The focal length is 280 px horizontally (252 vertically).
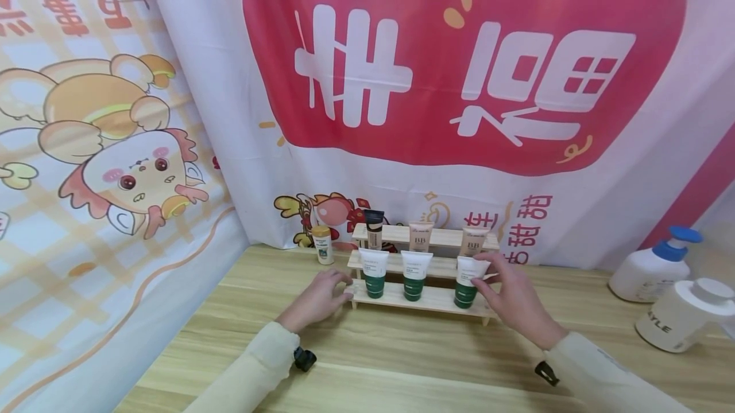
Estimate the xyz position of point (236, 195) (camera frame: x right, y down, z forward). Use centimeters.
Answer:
(-32.0, -2.8, 64.9)

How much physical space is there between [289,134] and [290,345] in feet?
1.38

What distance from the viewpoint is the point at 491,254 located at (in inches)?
16.73

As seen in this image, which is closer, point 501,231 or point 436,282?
point 436,282

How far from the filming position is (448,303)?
1.756 ft

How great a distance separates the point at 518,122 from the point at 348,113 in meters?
0.29

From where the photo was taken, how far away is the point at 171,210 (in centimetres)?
51.1

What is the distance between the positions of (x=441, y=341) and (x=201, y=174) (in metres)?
0.60

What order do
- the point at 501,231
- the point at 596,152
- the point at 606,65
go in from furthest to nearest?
the point at 501,231 → the point at 596,152 → the point at 606,65

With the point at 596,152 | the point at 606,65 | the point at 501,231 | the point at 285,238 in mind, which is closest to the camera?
the point at 606,65

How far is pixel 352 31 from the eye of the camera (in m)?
0.43

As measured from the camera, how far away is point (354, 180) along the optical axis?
0.61m

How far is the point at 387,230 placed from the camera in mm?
596

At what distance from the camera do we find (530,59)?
417 mm

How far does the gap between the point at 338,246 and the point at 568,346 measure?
49.1 centimetres

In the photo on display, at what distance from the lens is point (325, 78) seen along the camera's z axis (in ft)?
1.53

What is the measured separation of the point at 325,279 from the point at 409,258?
0.517ft

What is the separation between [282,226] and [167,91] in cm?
37.8

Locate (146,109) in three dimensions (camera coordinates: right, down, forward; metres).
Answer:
(-0.374, -0.177, 0.455)

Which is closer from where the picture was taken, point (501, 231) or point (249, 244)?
point (501, 231)

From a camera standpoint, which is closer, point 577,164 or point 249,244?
point 577,164

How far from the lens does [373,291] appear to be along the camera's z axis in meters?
0.53

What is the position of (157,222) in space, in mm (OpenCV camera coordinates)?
(-384, 33, 492)
